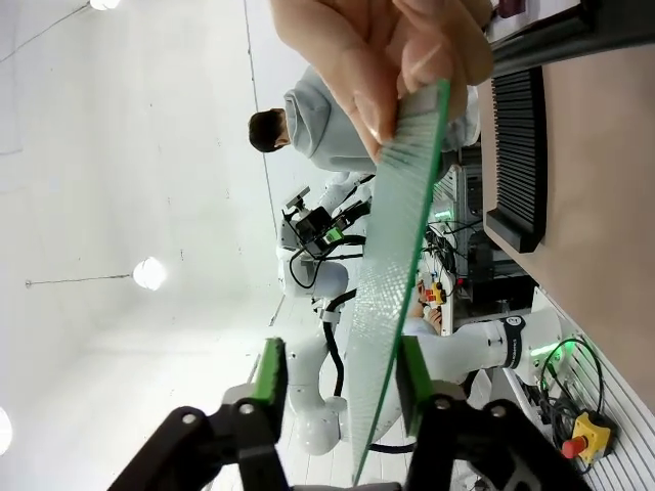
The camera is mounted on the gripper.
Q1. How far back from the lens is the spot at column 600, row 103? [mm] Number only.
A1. 336

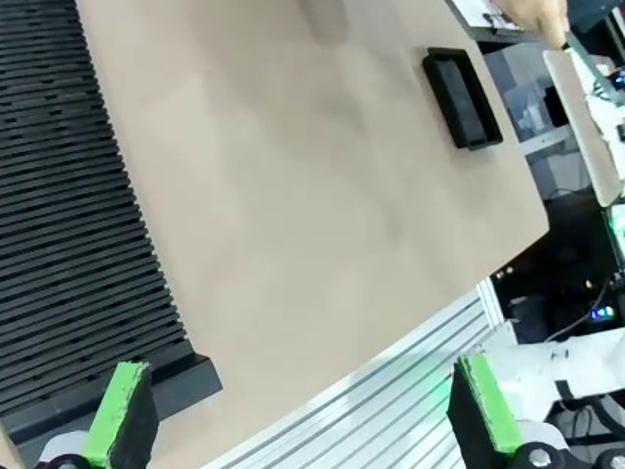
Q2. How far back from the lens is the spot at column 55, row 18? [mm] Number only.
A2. 442

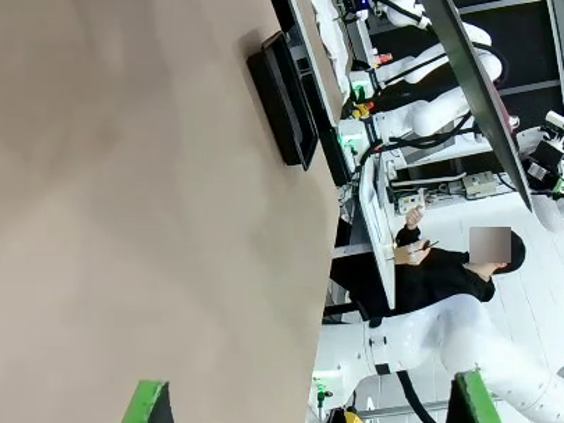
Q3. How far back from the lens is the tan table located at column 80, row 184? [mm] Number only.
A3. 297

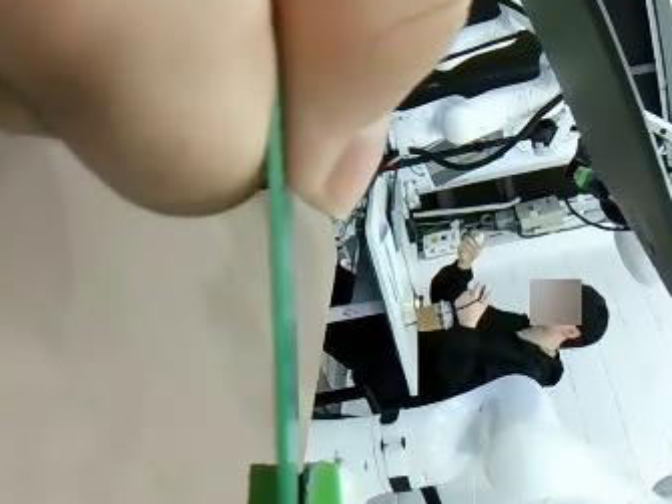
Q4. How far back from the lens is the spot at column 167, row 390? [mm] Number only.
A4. 429

